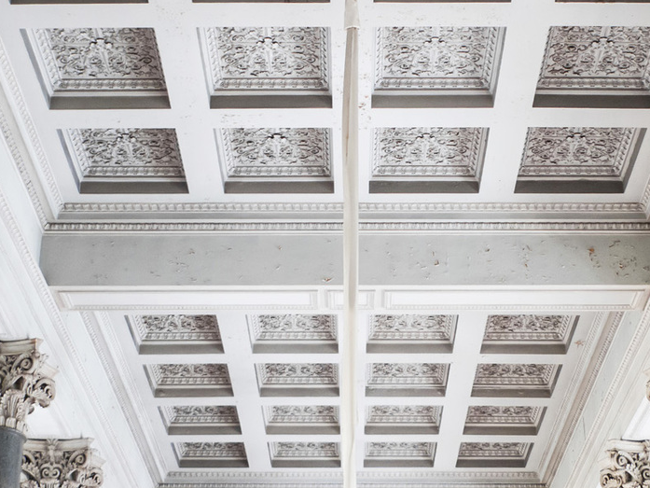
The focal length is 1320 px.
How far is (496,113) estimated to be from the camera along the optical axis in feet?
37.2

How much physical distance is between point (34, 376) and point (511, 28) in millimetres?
5361

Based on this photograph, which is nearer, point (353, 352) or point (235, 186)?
point (353, 352)

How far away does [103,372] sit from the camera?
1512cm

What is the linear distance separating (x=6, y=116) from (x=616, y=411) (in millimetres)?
7374

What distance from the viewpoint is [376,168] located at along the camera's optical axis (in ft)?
41.1

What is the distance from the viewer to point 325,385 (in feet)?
56.4

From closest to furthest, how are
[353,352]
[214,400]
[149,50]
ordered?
1. [353,352]
2. [149,50]
3. [214,400]

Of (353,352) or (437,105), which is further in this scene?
(437,105)

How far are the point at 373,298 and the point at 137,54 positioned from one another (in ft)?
11.5

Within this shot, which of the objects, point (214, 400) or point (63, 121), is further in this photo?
point (214, 400)

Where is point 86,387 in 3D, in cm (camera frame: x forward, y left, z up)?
(1429, 256, -154)

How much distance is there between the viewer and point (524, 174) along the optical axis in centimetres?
1258

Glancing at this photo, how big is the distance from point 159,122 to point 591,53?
12.4 ft

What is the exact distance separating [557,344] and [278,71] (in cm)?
605

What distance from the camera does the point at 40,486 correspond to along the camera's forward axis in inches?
570

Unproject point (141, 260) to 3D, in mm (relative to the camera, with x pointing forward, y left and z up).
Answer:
(12802, 1777, -159)

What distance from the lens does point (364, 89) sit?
36.3 feet

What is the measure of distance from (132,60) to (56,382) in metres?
3.80

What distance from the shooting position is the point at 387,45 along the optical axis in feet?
35.3

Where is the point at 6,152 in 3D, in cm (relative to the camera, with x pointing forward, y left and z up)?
(1125, 271, 78)

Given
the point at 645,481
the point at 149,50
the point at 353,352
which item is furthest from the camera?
the point at 645,481

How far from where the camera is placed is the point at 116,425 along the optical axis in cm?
1599
